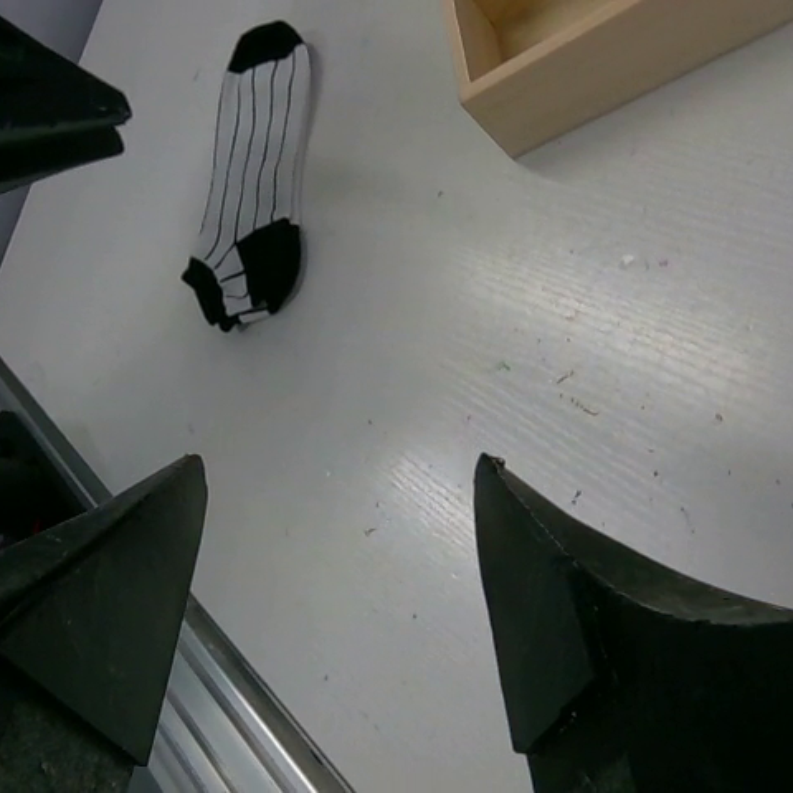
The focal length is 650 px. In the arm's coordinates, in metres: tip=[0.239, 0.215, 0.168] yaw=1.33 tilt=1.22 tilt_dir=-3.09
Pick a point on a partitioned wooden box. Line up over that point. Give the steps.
Partitioned wooden box: at (542, 65)
Spot straight below the gripper: (589, 510)
Gap right in the picture ~ 0.017 m (measured in the arm's xy plane; from this camera angle, the point appears left of the landing spot)
Gap up in the picture ~ 0.174 m
Picture right, in the arm's axes = (cos(yaw), sin(yaw)) = (cos(1.33), sin(1.33)) = (0.238, 0.971)
Picture up, in the arm's axes = (-sin(yaw), cos(yaw)) = (-0.971, 0.238)
Move = gap right * picture right + gap up * picture up = 0.017 * (0.238, 0.971) + 0.174 * (-0.971, 0.238) = (-0.165, 0.058) m
New position = tip + move = (0.239, 0.215) + (-0.165, 0.058) = (0.074, 0.273) m
Length of the move = sqrt((-0.165)**2 + 0.058**2) = 0.175 m
Already lined up (within 0.02 m)? 0.175 >= 0.02, so no
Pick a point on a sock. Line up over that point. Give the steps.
Sock: at (245, 263)
Spot straight below the gripper: (589, 510)
Gap right in the picture ~ -0.204 m
Gap up in the picture ~ 0.166 m
Picture right, in the arm's axes = (cos(yaw), sin(yaw)) = (cos(1.33), sin(1.33)) = (0.238, 0.971)
Picture up, in the arm's axes = (-sin(yaw), cos(yaw)) = (-0.971, 0.238)
Move = gap right * picture right + gap up * picture up = -0.204 * (0.238, 0.971) + 0.166 * (-0.971, 0.238) = (-0.210, -0.159) m
New position = tip + move = (0.239, 0.215) + (-0.210, -0.159) = (0.029, 0.056) m
Length of the move = sqrt((-0.210)**2 + (-0.159)**2) = 0.263 m
Already lined up (within 0.02 m)? 0.263 >= 0.02, so no
